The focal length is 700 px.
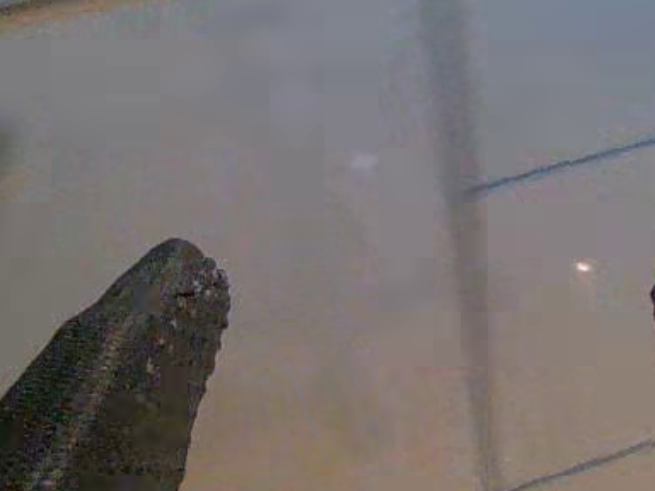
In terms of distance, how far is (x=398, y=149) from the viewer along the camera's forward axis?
0.304 metres

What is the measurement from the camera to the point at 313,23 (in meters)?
0.265

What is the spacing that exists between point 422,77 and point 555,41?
0.203ft

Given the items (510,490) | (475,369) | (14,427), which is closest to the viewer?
(14,427)

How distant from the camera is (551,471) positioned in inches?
18.64

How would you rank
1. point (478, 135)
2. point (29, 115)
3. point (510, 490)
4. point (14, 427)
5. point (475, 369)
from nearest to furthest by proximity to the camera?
point (14, 427) < point (29, 115) < point (478, 135) < point (475, 369) < point (510, 490)

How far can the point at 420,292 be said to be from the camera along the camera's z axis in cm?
35.6

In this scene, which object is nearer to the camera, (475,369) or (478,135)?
(478,135)

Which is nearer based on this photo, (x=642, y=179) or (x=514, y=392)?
(x=642, y=179)

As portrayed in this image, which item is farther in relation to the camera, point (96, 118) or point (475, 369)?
point (475, 369)

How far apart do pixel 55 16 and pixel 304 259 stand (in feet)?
0.482

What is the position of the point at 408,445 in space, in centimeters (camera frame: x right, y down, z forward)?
(5.0, 12.4, 42.5)

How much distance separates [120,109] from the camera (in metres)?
0.268

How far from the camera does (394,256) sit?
0.338 metres

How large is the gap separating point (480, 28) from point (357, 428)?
9.38 inches

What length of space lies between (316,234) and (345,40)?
92 mm

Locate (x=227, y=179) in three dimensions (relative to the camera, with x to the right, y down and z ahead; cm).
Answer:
(-4.2, -2.7, 29.5)

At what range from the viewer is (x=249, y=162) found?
0.960 feet

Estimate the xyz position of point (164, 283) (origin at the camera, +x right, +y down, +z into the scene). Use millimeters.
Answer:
(-20, 5, 88)

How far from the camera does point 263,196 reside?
30.4 centimetres

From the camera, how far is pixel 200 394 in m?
0.094

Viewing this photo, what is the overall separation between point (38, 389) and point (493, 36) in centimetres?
25.6

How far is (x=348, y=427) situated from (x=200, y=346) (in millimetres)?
324
